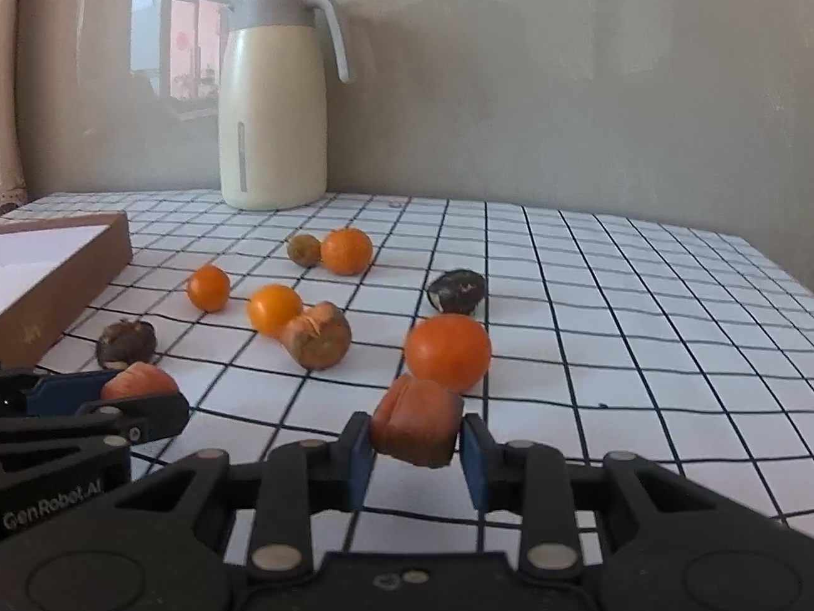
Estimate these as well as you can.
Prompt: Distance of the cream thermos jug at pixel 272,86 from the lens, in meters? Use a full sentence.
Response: In camera coordinates, the cream thermos jug at pixel 272,86 has a depth of 0.458 m.

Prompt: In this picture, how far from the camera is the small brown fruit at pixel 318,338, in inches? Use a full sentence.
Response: Looking through the camera, the small brown fruit at pixel 318,338 is about 9.3 in away.

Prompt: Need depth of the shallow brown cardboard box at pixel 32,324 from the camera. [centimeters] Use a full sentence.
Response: Relative to the camera, the shallow brown cardboard box at pixel 32,324 sits at a depth of 22.5 cm.

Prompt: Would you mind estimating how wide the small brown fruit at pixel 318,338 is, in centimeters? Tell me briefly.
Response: The small brown fruit at pixel 318,338 measures 3.5 cm across.

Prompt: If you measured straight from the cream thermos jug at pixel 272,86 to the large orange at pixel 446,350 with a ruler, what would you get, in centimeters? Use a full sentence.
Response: The cream thermos jug at pixel 272,86 and the large orange at pixel 446,350 are 39.7 cm apart.

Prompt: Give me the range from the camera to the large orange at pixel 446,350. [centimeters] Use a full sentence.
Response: The range from the camera to the large orange at pixel 446,350 is 22.3 cm.

